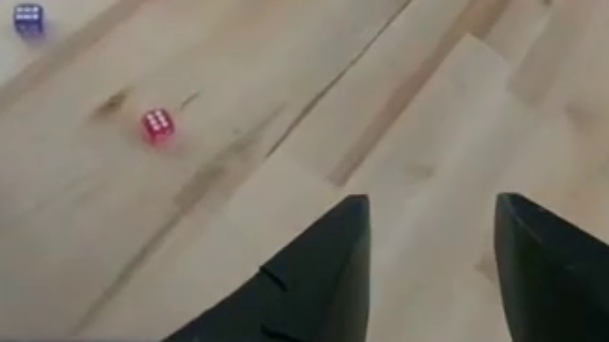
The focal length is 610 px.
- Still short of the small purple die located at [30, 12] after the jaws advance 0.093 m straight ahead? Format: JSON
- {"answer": true}
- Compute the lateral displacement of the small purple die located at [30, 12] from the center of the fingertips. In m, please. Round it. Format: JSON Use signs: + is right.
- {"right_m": -0.20}
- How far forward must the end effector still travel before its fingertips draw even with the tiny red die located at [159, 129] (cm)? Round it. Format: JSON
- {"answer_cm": 21}
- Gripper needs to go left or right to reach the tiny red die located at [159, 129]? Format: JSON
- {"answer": "left"}
